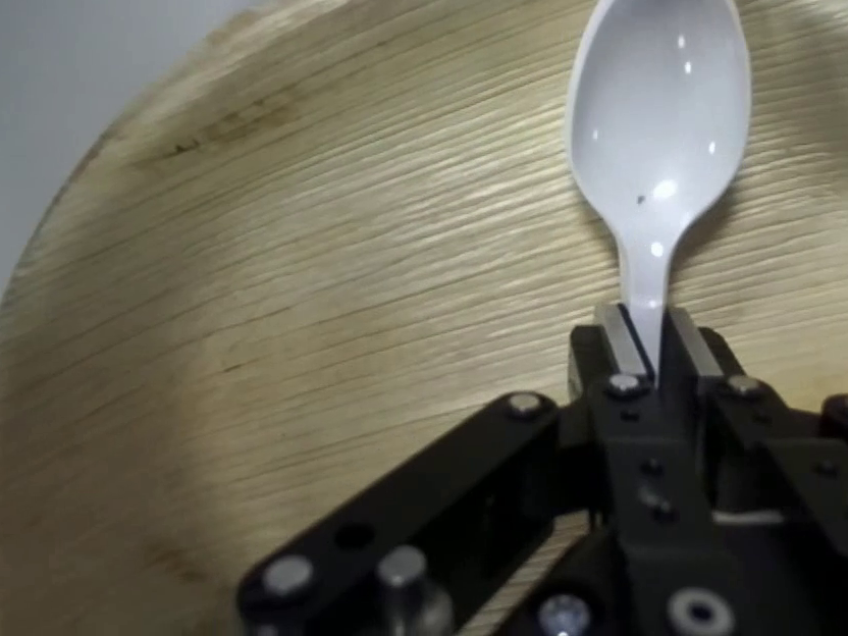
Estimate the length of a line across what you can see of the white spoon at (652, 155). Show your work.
Actual span ≈ 3.8 cm
Endpoints: (565, 128), (732, 181)
Span in the image = sqrt((732 - 565)^2 + (181 - 128)^2) = 175 px
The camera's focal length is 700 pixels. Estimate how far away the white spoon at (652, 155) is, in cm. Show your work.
Depth = focal length * actual span / span in the image = 700 * 3.8 / 175 = 15.2 cm
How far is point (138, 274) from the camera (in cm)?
15.4
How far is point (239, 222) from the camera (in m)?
0.159
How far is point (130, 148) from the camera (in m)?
0.140
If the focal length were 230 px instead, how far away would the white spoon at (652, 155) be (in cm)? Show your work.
Depth = focal length * actual span / span in the image = 230 * 3.8 / 175 = 5.0 cm
